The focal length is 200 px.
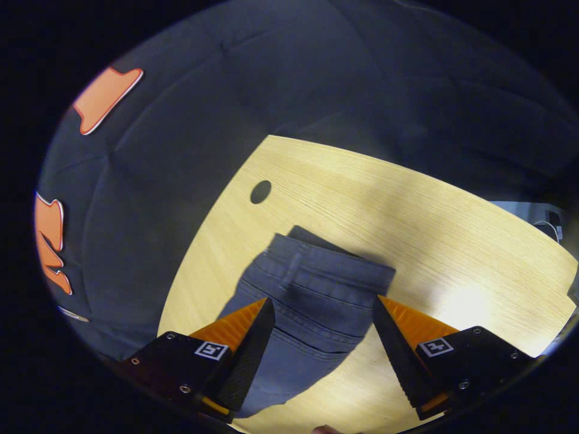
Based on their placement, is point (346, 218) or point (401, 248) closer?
point (401, 248)

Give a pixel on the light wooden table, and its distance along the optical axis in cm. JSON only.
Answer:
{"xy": [443, 241], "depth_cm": 16.2}

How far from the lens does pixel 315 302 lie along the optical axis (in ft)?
0.641

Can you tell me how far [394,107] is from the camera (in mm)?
159

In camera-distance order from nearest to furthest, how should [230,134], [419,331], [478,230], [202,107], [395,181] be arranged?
1. [419,331]
2. [478,230]
3. [395,181]
4. [202,107]
5. [230,134]

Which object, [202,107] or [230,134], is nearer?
[202,107]

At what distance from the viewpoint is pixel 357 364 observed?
0.506 ft

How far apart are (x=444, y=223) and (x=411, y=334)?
165 mm

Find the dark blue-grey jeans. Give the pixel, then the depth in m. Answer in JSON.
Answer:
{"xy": [316, 302], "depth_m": 0.194}

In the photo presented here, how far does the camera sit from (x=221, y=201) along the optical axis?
0.447 m

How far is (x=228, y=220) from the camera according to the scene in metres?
0.395

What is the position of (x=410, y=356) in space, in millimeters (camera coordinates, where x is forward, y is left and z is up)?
(51, -50, -71)

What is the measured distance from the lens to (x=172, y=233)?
0.409 m

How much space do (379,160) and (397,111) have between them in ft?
0.343

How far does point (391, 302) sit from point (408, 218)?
13.0cm

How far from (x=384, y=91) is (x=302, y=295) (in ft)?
0.917

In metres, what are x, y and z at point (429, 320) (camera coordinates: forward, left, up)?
(0.075, -0.079, -0.070)

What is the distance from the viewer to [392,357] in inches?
2.62

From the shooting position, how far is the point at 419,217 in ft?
0.624
